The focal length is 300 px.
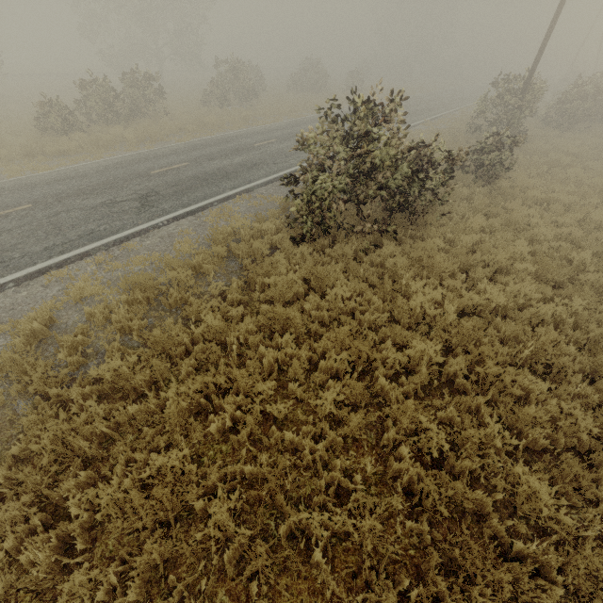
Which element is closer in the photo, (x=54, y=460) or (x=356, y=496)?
(x=356, y=496)

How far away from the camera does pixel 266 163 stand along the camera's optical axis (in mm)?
13375

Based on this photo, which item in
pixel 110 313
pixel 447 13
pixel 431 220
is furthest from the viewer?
pixel 447 13

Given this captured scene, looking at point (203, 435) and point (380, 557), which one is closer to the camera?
point (380, 557)

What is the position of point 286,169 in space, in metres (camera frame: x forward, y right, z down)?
(13.02, -0.63, -5.72)

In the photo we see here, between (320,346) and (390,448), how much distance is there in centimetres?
202

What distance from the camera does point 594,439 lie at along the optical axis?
446 cm

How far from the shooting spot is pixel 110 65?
34.2 metres

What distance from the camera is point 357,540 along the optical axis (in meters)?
3.36

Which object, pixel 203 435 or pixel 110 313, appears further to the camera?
pixel 110 313

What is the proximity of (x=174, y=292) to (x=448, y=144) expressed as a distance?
54.2 ft

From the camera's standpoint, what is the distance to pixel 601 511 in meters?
3.75

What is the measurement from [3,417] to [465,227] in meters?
11.6

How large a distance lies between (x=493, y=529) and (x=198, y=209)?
10129 millimetres

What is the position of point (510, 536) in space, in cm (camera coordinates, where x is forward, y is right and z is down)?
(360, 249, 281)

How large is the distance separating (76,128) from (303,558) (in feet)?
73.7

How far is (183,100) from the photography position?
25.4 meters

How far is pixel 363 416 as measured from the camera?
441 centimetres

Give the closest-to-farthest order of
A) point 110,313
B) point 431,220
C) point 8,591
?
point 8,591 < point 110,313 < point 431,220

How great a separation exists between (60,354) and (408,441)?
18.4 feet

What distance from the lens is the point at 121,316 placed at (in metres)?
5.66

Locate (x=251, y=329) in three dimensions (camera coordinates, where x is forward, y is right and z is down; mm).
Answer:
(5812, -972, 536)

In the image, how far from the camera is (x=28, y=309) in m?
6.14
